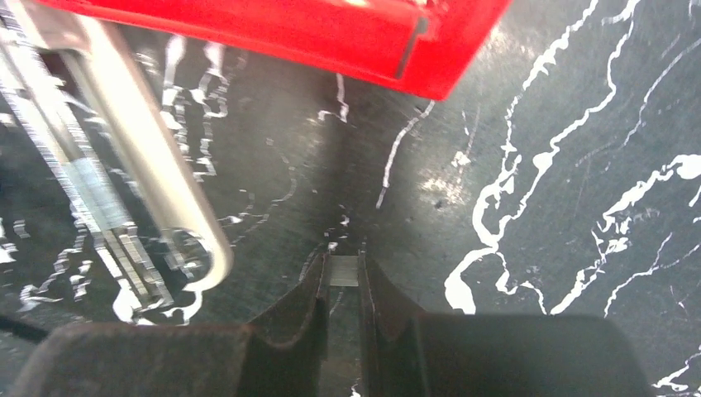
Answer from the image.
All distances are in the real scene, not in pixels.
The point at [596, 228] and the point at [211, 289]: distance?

About 17.7 cm.

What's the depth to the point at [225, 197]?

About 15.5 cm.

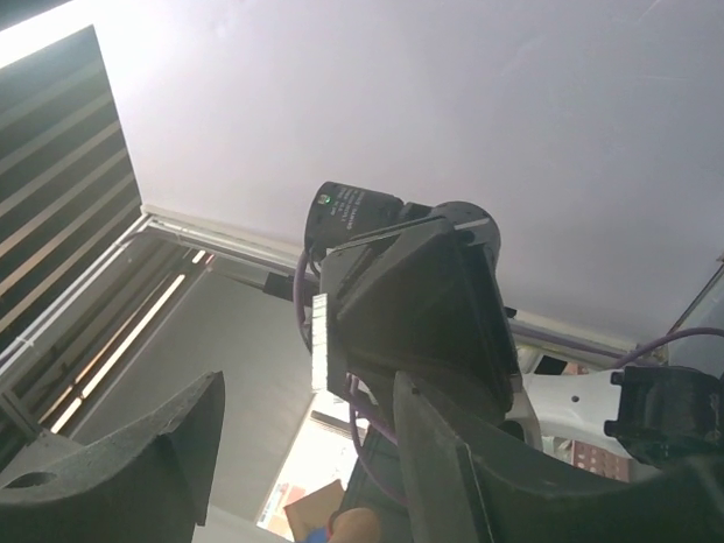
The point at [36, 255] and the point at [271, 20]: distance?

About 286.6 cm.

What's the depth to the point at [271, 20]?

About 65.2 cm.

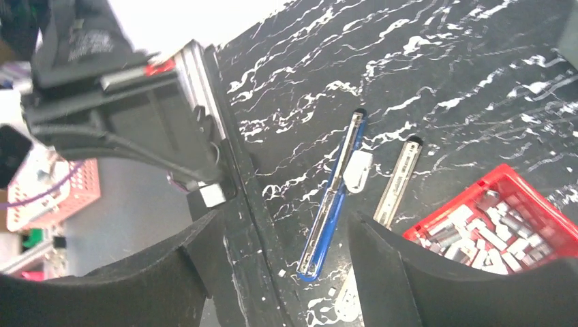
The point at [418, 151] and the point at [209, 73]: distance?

About 48.5 cm.

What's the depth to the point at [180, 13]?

About 64.4 cm.

